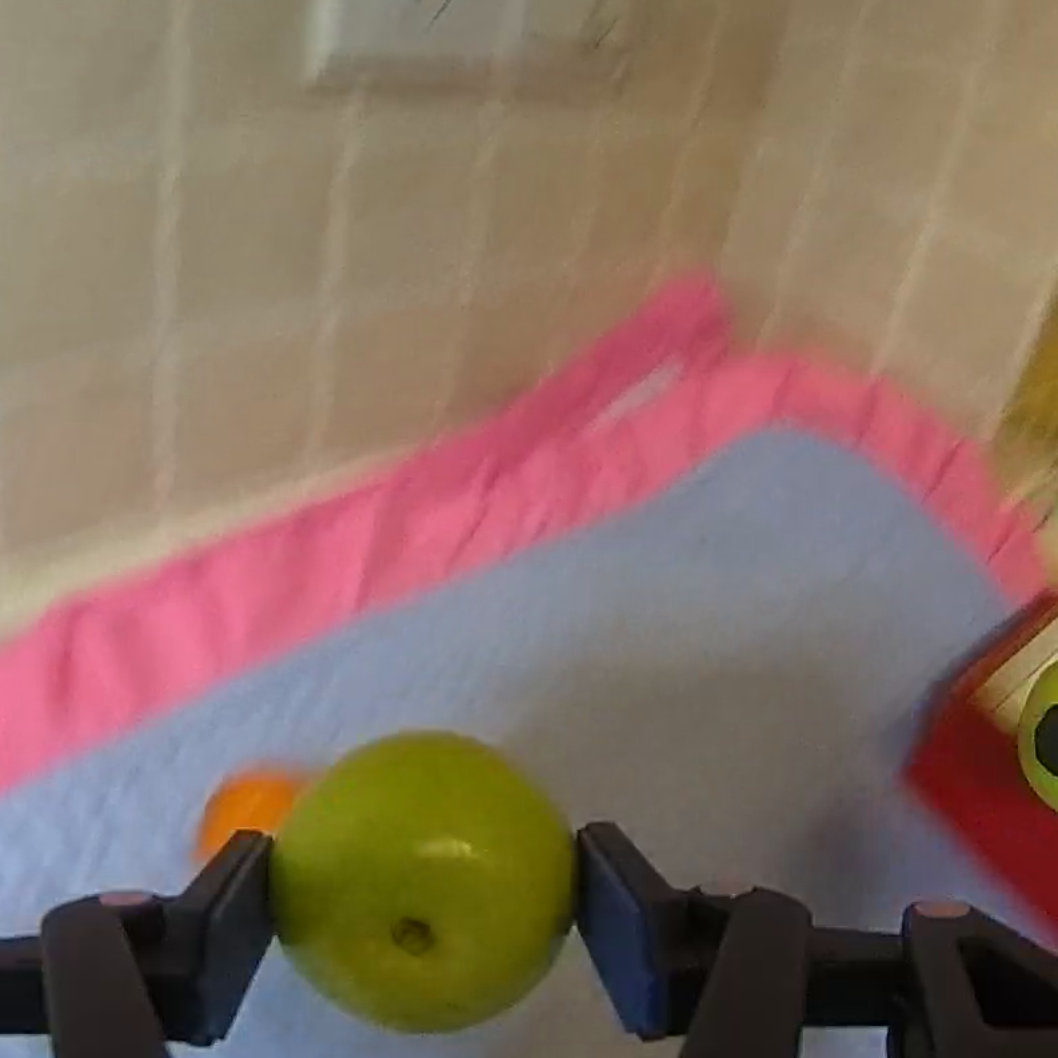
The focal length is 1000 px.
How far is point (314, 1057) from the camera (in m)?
0.264
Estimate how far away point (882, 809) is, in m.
0.372
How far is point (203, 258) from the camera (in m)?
0.334
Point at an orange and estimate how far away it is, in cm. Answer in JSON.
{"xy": [251, 806], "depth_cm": 29.7}
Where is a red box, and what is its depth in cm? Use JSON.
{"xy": [995, 786], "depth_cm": 33.8}
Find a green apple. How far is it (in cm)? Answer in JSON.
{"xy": [422, 879], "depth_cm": 13.6}
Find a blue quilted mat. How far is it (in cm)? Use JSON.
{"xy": [689, 586], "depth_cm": 45.9}
